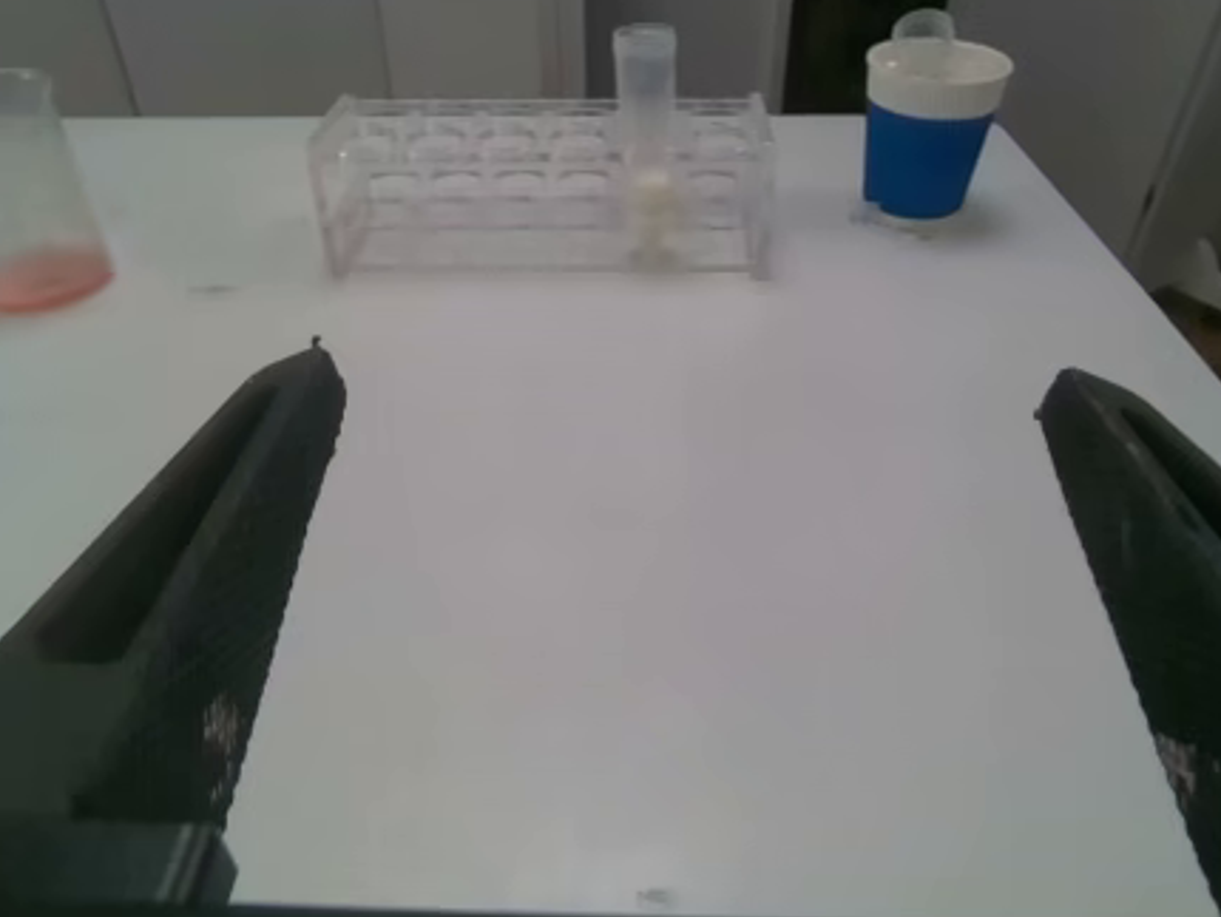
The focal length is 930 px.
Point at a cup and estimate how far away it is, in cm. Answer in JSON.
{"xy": [941, 75], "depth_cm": 50.7}
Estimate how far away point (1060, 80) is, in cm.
149.8
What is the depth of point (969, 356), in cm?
43.6
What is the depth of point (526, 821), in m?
0.263
